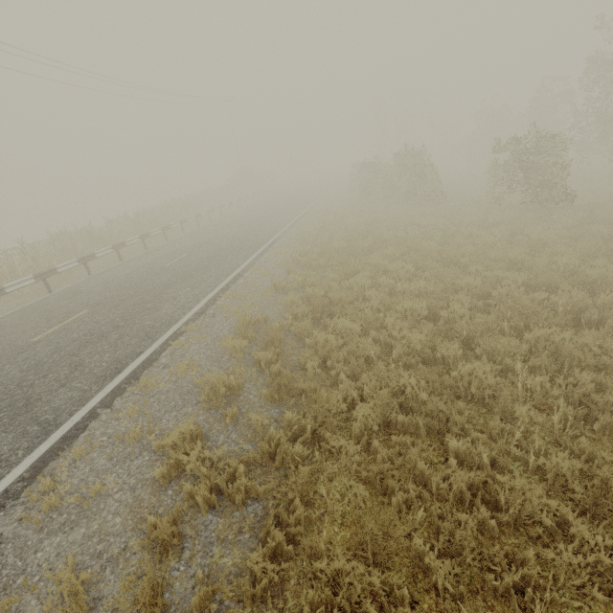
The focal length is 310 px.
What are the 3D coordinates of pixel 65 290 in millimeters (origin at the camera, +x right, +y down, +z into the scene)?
(-9388, -616, 11945)

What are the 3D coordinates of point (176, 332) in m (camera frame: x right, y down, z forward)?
(-3.28, 0.67, 7.74)

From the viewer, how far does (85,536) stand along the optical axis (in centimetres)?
359

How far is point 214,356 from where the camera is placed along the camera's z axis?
673 centimetres

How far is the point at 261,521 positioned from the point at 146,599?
1.29 m

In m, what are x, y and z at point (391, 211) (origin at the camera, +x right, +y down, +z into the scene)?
(4.99, -5.61, 18.05)

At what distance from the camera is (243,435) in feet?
15.3

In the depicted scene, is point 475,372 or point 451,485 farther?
point 475,372

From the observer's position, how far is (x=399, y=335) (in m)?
5.96

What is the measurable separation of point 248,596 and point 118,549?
1687 millimetres

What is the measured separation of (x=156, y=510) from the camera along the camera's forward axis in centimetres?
377

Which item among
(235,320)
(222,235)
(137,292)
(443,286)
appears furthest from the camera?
(222,235)

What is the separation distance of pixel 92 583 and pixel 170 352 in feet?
14.4

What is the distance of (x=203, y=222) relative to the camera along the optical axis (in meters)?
24.7

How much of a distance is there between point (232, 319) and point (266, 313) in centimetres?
92

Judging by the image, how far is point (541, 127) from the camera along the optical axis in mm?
29484

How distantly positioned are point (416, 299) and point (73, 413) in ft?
23.7

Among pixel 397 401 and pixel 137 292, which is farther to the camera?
pixel 137 292

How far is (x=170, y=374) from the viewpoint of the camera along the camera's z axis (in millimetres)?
6293

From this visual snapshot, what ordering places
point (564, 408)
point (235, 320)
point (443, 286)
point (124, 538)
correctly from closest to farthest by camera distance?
point (124, 538)
point (564, 408)
point (443, 286)
point (235, 320)

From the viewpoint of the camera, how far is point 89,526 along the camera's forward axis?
3.70 metres

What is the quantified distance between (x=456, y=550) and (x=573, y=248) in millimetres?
10753
